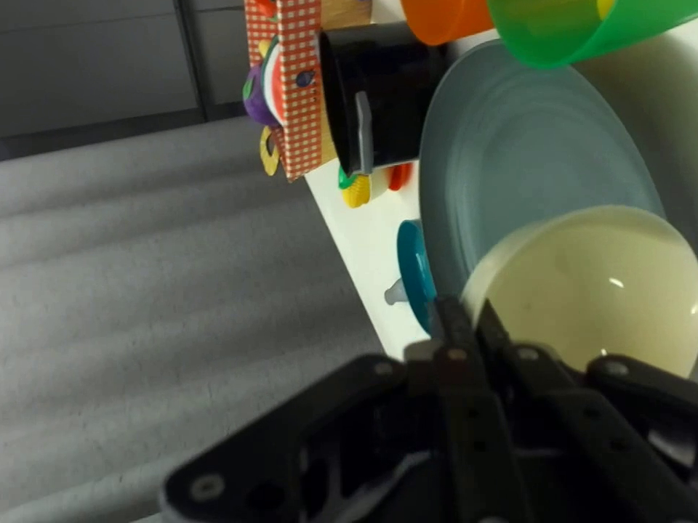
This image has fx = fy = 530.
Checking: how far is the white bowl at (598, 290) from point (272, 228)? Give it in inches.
Estimated: 48.0 in.
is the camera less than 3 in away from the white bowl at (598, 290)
No
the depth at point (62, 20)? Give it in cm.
About 228.2 cm from the camera.
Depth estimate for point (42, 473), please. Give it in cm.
Somewhere near 99.7 cm.
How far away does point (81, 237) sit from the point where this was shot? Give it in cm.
Roughly 136.0 cm.
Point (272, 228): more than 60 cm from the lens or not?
Yes
